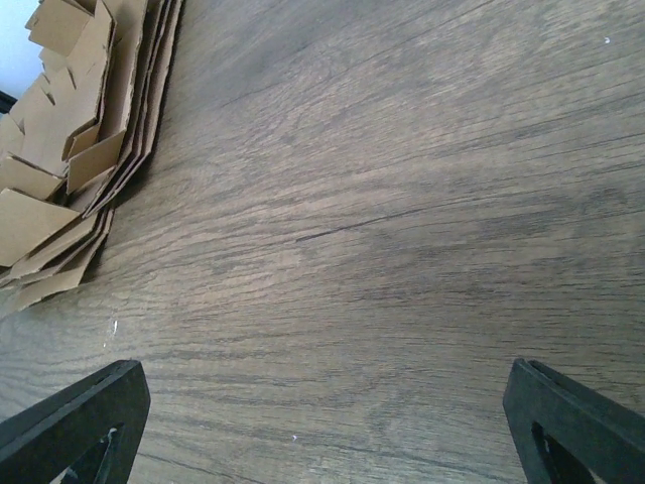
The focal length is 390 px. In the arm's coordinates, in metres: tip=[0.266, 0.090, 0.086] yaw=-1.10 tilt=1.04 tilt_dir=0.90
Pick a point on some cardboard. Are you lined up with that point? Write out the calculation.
Cardboard: pixel (30, 221)
Where the gripper would land if lowered straight down: (441, 403)
Error right in the picture ≈ -0.359 m
Error up in the picture ≈ 0.170 m
Picture right, in the arm's axes = (cos(yaw), sin(yaw)) = (cos(-1.10), sin(-1.10)) = (0.454, -0.891)
Picture up, in the arm's axes = (-sin(yaw), cos(yaw)) = (0.891, 0.454)
Move = error right × picture right + error up × picture up = -0.359 × (0.454, -0.891) + 0.170 × (0.891, 0.454) = (-0.012, 0.397) m
Goal = tip + move = (0.266, 0.090) + (-0.012, 0.397) = (0.254, 0.487) m
Length of the move = √((-0.012)² + 0.397²) = 0.397 m
Lined up (within 0.02 m)? 0.397 ≥ 0.02, so no
